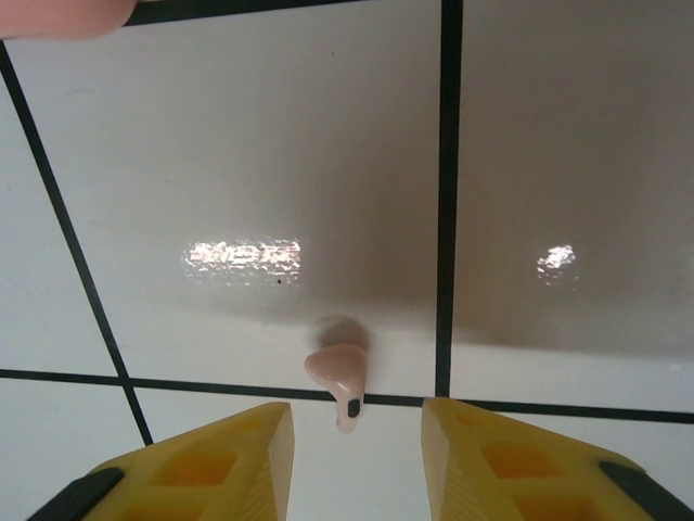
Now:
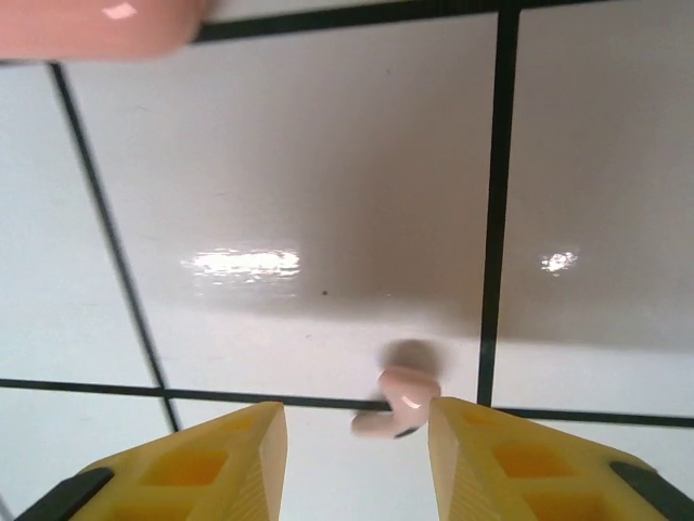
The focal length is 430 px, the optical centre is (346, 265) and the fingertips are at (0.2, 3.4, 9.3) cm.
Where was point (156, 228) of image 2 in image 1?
[107, 215]
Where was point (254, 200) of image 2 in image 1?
[202, 187]
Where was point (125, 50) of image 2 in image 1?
[61, 28]
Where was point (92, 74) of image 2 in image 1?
[27, 52]
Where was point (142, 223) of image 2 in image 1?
[92, 209]
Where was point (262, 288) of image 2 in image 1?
[216, 276]
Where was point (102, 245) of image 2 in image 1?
[57, 232]
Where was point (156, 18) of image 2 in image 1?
out of view
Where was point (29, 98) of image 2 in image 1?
out of view
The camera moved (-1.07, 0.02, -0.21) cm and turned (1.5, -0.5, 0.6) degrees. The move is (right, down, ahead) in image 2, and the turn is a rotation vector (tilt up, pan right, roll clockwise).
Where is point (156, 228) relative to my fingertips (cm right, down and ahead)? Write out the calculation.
In image 1: (107, 215)
Lens distortion: small
Without the rotation = (107, 215) rotated by (-1.5, 0.5, -0.6) degrees = (112, 229)
Shift in x = 112 − 156 = -44 px
Pixels from centre = 112 − 346 = -234 px
Depth = (focal length × move right − pixels from centre × move ahead) ÷ shift = (430 × (-1.07) − (-234) × (-0.21)) ÷ (-44) = (-460.1 − 49.14) ÷ (-44) = -509.24 ÷ (-44) = 11.6 cm
Right of the camera = (x − centre x) × depth ÷ focal length = (156 − 346) × 11.6 ÷ 430 = -5.1 cm
Down from the camera = (y − centre y) × depth ÷ focal length = (228 − 265) × 11.6 ÷ 430 = -1.0 cm
Offset = (right, down, depth) − fingertips = (-5.1, -1.0, 11.6) − (0.2, 3.4, 9.3) = (-5.3, -4.4, 2.3) cm
Between the fingers? no
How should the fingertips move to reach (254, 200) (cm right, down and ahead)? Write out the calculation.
In image 1: (202, 187)
Lens distortion: small
Without the rotation = (202, 187) rotated by (-1.5, 0.5, -0.6) degrees = (206, 200)
Shift in x = 206 − 254 = -48 px
Pixels from centre = 206 − 346 = -140 px
Depth = (focal length × move right − pixels from centre × move ahead) ÷ shift = (430 × (-1.07) − (-140) × (-0.21)) ÷ (-48) = (-460.1 − 29.4) ÷ (-48) = -489.5 ÷ (-48) = 10.2 cm
Right of the camera = (x − centre x) × depth ÷ focal length = (254 − 346) × 10.2 ÷ 430 = -2.2 cm
Down from the camera = (y − centre y) × depth ÷ focal length = (200 − 265) × 10.2 ÷ 430 = -1.5 cm
Offset = (right, down, depth) − fingertips = (-2.2, -1.5, 10.2) − (0.2, 3.4, 9.3) = (-2.4, -4.9, 0.9) cm
Between the fingers? no
